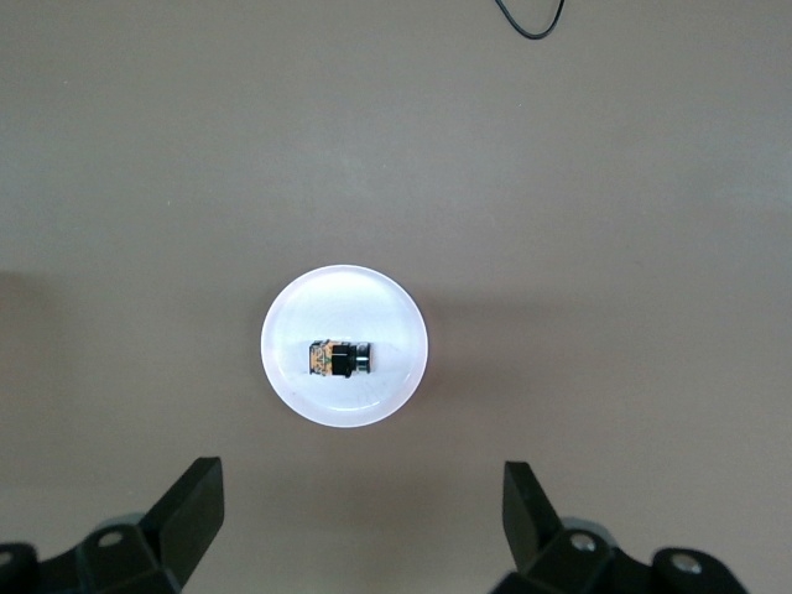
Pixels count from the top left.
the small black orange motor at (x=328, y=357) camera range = 0.517 m
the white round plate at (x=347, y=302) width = 0.184 m
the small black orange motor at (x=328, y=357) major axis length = 0.065 m
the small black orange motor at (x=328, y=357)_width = 0.036 m
